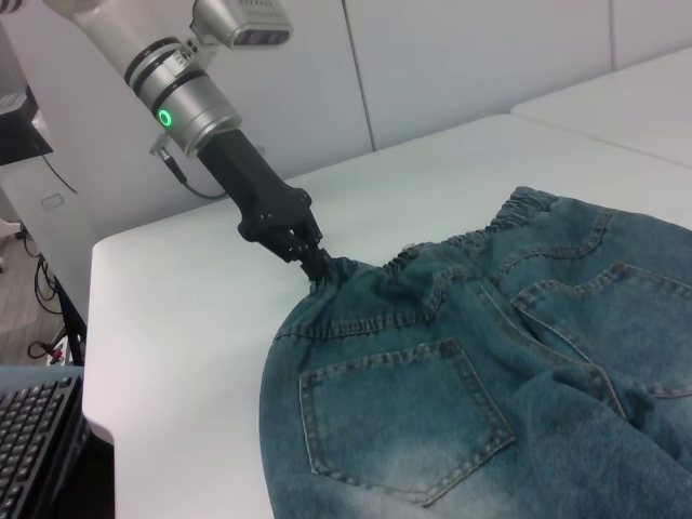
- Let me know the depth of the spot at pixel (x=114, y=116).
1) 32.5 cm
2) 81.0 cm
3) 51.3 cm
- 2) 81.0 cm
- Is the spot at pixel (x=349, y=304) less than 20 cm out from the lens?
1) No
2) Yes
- 1) No
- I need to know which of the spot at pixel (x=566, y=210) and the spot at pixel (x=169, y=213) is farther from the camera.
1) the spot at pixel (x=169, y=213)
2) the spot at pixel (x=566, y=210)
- 1) the spot at pixel (x=169, y=213)
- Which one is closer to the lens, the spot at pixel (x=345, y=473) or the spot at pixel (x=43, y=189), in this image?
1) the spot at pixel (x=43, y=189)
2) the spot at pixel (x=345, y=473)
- 2) the spot at pixel (x=345, y=473)
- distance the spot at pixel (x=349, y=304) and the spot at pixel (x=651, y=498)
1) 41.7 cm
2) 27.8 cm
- 2) 27.8 cm
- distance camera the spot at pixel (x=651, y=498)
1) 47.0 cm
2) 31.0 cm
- 2) 31.0 cm
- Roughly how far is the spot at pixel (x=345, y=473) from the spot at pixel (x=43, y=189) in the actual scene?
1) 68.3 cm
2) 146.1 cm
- 2) 146.1 cm
